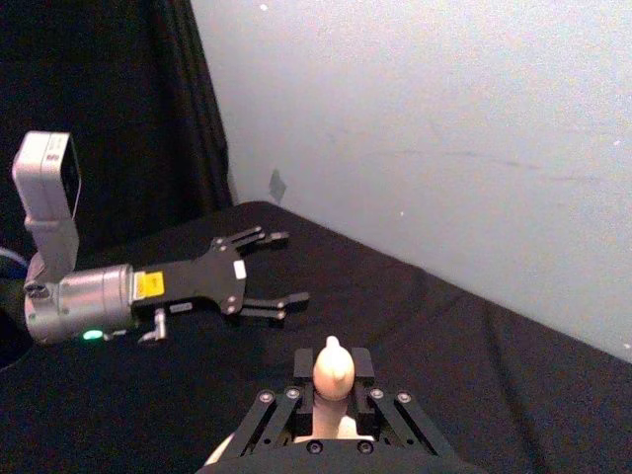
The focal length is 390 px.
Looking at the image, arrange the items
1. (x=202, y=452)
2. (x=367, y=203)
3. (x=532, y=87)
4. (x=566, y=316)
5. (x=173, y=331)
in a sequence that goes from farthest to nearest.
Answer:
(x=367, y=203)
(x=173, y=331)
(x=566, y=316)
(x=532, y=87)
(x=202, y=452)

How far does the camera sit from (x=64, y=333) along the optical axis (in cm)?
30.5

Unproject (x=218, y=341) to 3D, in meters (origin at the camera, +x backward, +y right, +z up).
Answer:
(-0.466, -0.114, -0.125)

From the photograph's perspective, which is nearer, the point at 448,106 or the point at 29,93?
the point at 448,106

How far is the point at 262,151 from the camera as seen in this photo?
81.4 cm

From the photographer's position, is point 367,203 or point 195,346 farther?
point 367,203

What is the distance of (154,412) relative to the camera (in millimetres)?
378

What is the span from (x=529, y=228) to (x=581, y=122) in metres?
0.118

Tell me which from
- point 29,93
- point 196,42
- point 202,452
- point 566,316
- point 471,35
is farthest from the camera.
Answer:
point 196,42

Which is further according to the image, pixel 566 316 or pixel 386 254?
pixel 386 254

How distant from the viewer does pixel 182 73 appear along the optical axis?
83.8 centimetres

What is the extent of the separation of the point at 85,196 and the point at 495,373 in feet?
2.720

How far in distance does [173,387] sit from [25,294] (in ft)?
0.575

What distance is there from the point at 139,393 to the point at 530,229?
1.475 ft

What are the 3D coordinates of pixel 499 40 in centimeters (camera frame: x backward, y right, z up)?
(-37.3, 17.9, 19.0)

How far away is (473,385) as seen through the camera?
0.370 m

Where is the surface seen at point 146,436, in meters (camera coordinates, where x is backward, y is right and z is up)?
(-0.354, -0.154, -0.184)

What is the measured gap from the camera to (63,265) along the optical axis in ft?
0.907

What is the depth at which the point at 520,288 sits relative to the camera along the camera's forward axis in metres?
0.452

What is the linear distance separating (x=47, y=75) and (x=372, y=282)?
0.714 meters

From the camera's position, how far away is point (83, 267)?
2.270 ft

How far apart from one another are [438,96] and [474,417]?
339mm

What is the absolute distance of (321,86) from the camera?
0.597m
